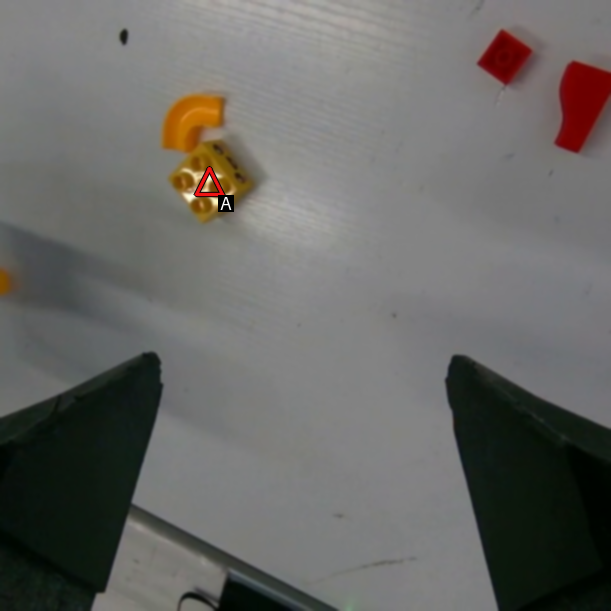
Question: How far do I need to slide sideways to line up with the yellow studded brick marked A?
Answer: 5.4 cm left

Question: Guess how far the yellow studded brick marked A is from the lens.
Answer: Around 26.5 cm

